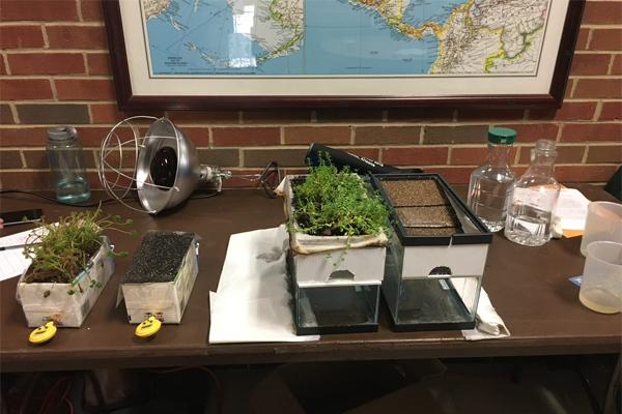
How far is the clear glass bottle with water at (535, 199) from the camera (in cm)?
135.8
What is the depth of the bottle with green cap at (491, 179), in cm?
141.0
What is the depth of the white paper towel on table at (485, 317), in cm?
96.7
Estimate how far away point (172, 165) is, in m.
1.453
